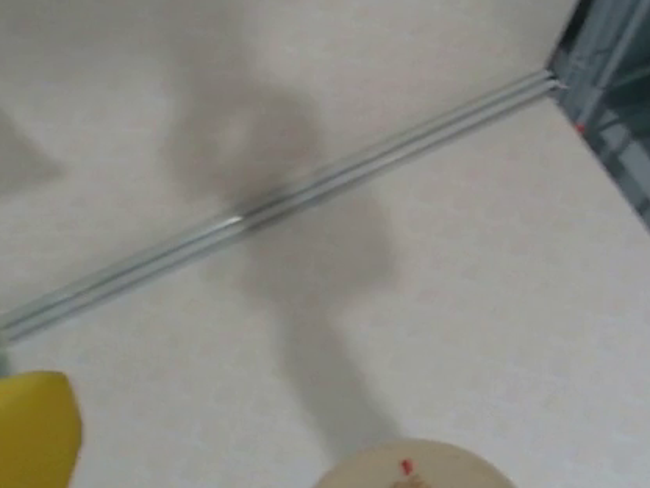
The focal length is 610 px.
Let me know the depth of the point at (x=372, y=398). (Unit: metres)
0.801 m
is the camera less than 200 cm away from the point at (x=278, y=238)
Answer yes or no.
Yes
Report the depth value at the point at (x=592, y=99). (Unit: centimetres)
296.5 cm
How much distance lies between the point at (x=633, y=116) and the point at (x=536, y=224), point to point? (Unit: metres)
2.722 m
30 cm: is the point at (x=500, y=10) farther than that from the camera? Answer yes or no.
Yes
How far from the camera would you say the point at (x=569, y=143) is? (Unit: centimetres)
90.0 cm
